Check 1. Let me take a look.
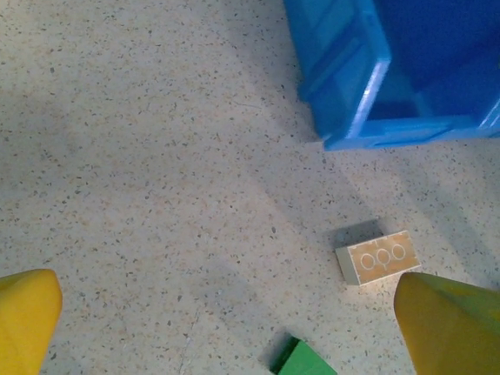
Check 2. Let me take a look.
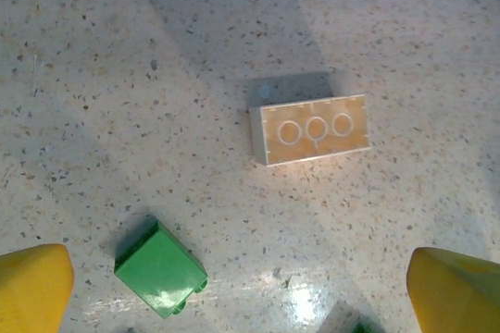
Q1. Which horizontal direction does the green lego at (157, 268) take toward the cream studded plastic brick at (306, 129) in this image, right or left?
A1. Right

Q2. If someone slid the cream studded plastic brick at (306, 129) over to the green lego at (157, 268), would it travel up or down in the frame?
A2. Down

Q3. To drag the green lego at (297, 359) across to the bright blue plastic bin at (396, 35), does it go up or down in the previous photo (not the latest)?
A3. Up

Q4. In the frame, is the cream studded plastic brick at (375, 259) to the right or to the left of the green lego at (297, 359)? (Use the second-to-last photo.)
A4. Right

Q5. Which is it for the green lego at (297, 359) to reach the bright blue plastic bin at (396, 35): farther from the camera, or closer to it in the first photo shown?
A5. Farther

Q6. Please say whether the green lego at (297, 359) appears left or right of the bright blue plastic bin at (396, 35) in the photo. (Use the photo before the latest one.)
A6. Left

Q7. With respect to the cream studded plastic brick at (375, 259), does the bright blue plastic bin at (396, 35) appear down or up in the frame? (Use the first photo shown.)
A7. Up

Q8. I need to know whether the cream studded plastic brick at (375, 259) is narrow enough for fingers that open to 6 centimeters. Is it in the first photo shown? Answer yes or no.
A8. Yes

